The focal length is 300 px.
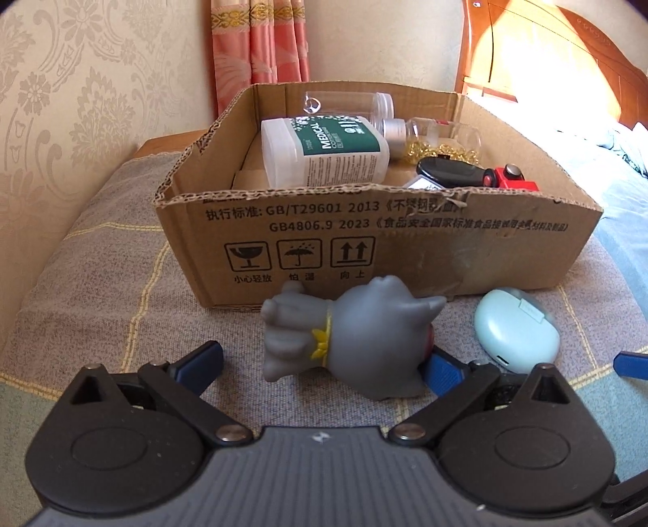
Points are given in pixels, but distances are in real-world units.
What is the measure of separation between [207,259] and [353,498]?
0.120 m

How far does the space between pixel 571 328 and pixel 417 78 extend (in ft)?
4.479

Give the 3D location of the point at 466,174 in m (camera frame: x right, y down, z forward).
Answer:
(0.119, -0.080, 0.217)

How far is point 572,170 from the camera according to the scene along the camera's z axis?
0.587m

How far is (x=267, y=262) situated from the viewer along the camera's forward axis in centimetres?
14.0

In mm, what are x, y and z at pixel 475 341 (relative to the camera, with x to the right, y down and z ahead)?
(89, 39, 155)

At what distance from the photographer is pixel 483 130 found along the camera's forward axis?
0.841 ft

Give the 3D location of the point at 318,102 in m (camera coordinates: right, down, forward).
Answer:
(-0.003, -0.166, 0.263)

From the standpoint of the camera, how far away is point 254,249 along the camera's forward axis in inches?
5.22

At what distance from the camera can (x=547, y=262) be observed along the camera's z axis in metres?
0.150

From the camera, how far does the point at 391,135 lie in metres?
0.231

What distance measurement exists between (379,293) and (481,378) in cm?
5.0

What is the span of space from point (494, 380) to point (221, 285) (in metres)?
0.130

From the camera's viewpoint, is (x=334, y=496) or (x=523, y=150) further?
(x=523, y=150)

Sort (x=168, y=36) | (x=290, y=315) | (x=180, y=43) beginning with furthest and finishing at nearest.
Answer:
(x=180, y=43)
(x=168, y=36)
(x=290, y=315)

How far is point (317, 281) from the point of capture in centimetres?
15.1

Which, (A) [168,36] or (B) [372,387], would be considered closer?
(B) [372,387]

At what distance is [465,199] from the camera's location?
117 millimetres

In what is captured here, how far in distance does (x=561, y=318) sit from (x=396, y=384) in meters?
0.145

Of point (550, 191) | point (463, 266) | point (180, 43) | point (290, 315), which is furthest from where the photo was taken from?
point (180, 43)

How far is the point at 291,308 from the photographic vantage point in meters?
0.115

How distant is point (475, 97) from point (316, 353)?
4.221 ft
